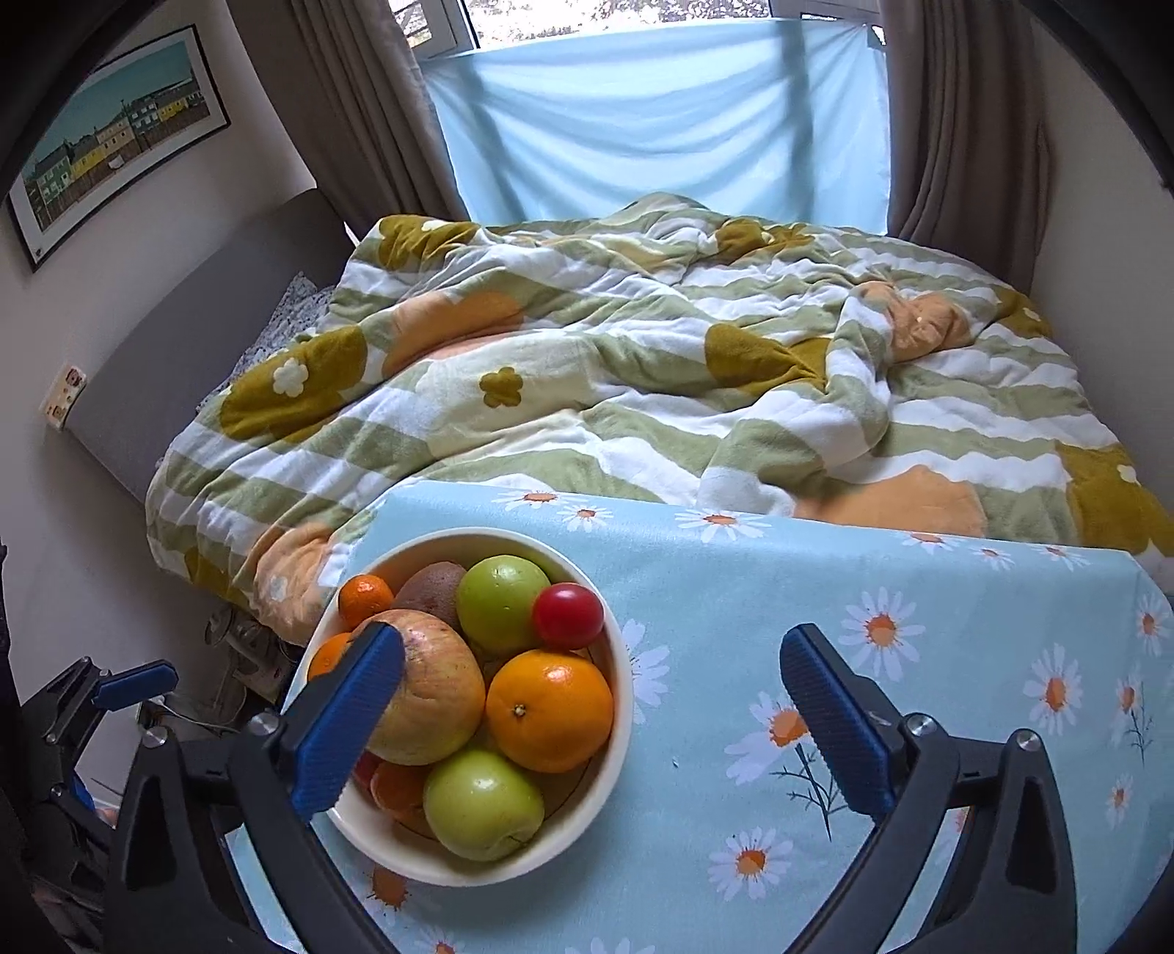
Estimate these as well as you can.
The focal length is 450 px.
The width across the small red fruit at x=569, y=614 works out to 1.3in.
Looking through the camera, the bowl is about 6.8in away.
